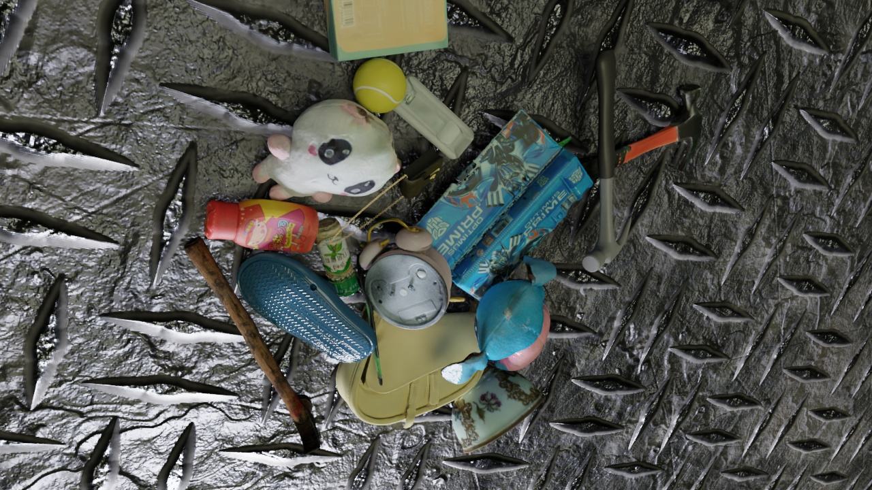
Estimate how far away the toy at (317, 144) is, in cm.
76.4
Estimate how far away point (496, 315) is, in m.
0.870
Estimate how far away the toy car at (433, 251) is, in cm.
91.5
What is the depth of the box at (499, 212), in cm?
88.1
